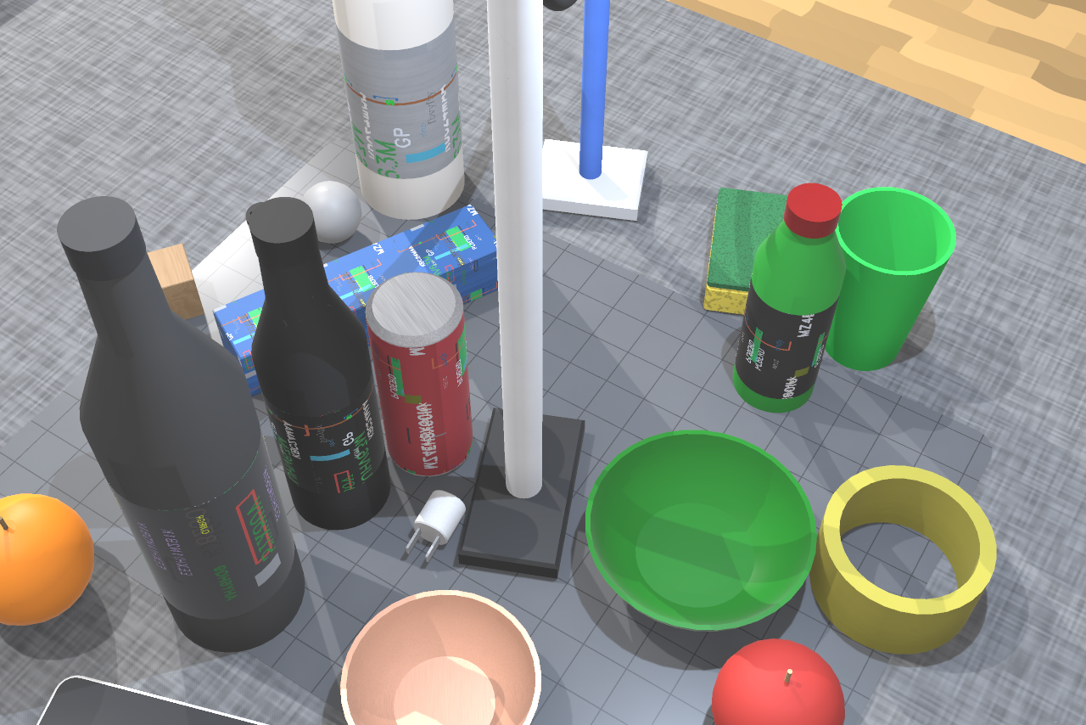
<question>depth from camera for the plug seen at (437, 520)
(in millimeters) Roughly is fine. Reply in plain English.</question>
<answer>Seen from the camera, the plug seen at (437, 520) lies at a depth of 750 millimetres.</answer>
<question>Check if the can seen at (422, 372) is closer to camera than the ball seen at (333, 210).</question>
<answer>Yes</answer>
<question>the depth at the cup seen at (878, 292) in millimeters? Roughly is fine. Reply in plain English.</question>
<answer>The distance between the camera and the cup seen at (878, 292) comes out to 771 millimetres.</answer>
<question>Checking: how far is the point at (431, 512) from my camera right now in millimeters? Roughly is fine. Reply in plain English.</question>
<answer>The distance between the camera and the point at (431, 512) comes out to 753 millimetres.</answer>
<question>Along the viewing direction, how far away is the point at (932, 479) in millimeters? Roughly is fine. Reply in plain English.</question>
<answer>Relative to the camera, the point at (932, 479) sits at a depth of 734 millimetres.</answer>
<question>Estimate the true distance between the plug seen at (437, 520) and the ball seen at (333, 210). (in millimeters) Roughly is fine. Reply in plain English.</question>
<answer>The plug seen at (437, 520) and the ball seen at (333, 210) sit about 247 millimetres from each other.</answer>
